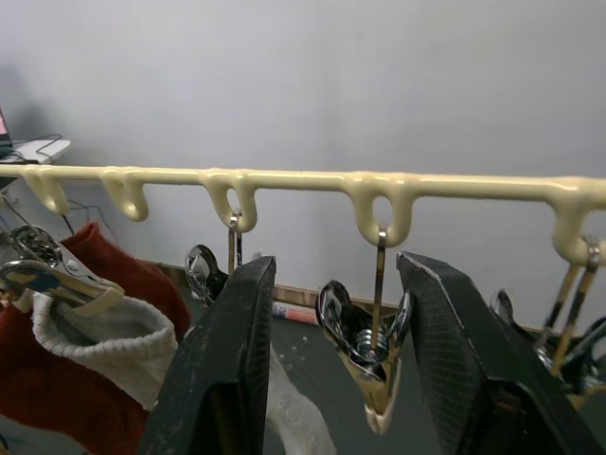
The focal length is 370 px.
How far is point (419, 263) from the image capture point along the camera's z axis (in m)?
0.092

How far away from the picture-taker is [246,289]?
78 millimetres

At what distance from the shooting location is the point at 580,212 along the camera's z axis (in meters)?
0.111

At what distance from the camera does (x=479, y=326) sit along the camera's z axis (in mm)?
66

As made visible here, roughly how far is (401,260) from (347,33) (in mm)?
685

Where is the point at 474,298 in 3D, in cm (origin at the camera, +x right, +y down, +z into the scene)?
(3.5, 1.4, 7.3)

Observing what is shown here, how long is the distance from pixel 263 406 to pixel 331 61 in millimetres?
738

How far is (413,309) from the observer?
0.307 feet

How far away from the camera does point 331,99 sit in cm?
75.4

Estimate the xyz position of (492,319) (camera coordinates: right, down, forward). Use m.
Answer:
(0.035, 0.017, 0.068)

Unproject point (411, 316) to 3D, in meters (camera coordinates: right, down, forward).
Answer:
(0.028, 0.023, 0.096)

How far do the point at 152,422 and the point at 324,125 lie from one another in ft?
2.529

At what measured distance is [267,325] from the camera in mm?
83

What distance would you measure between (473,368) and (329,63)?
0.744 m

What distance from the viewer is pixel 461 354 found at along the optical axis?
6.6 centimetres

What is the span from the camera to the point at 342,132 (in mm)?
782
